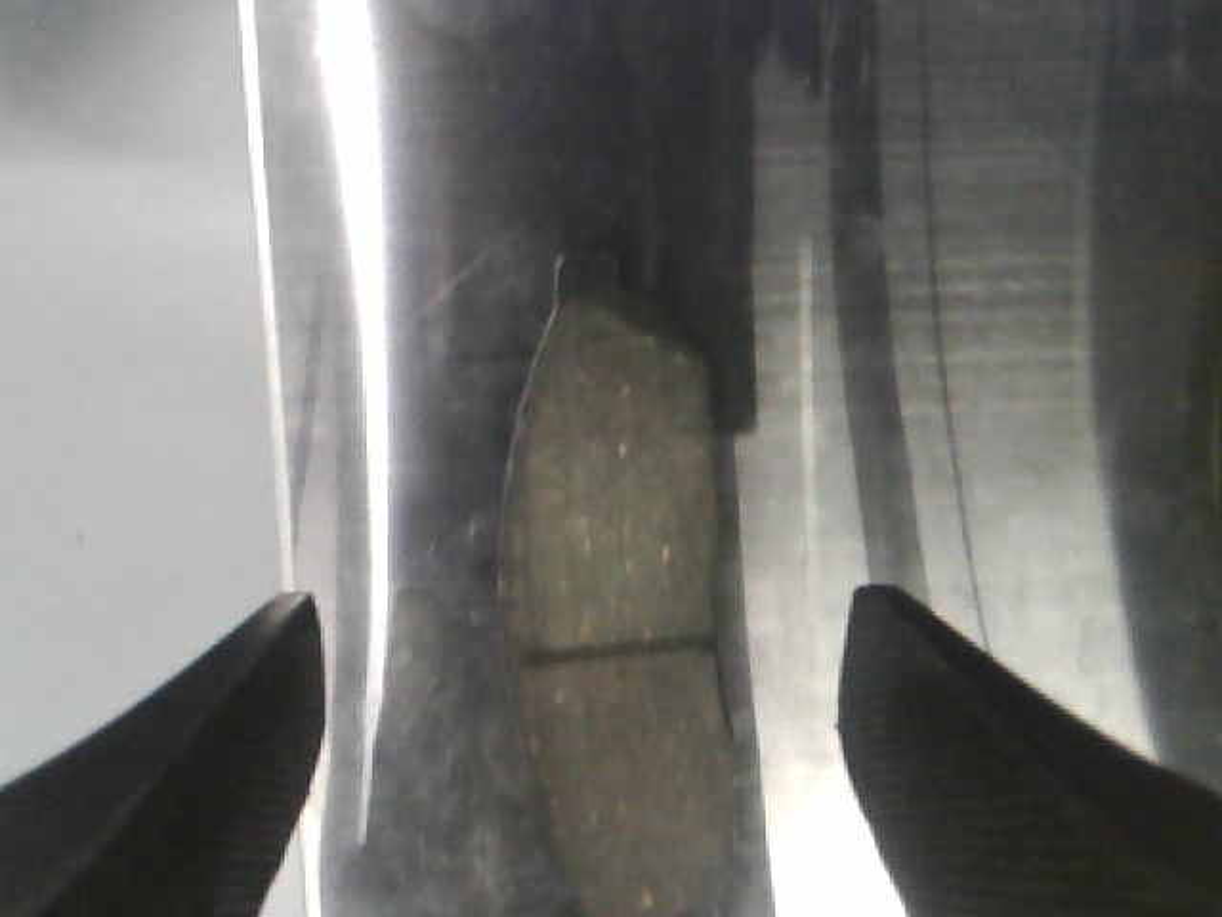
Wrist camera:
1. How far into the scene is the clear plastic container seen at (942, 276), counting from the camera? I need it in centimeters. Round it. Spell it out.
sixteen centimetres
